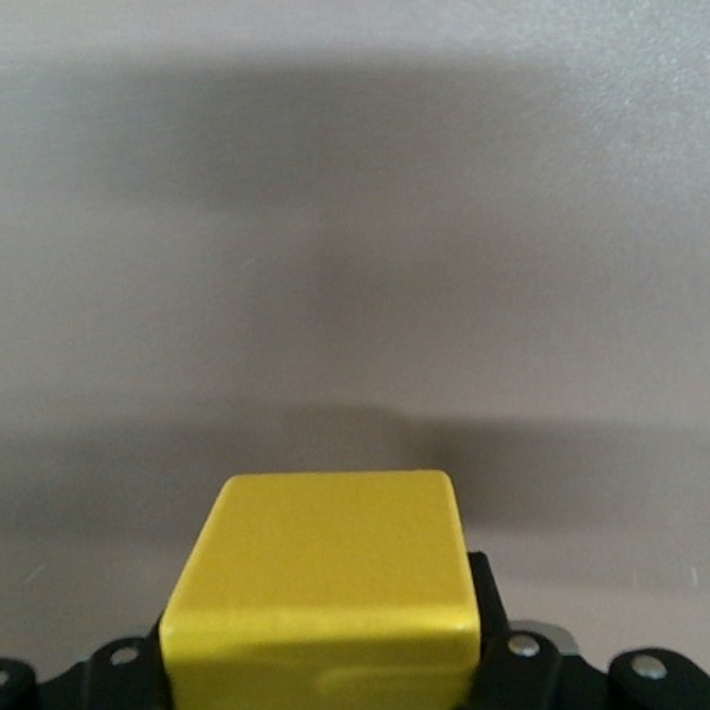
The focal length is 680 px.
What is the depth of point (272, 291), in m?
0.185
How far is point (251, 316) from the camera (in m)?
0.188
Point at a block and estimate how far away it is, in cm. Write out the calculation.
Position in the image: (321, 617)
Endpoints: (163, 614), (477, 614)
Size in the image = 477 − 163 = 314 px
True size ≈ 4.9 cm
Depth = focal length × true size / size in the image = 680 × 4.9 / 314 = 10.6 cm
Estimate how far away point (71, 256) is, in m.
0.189
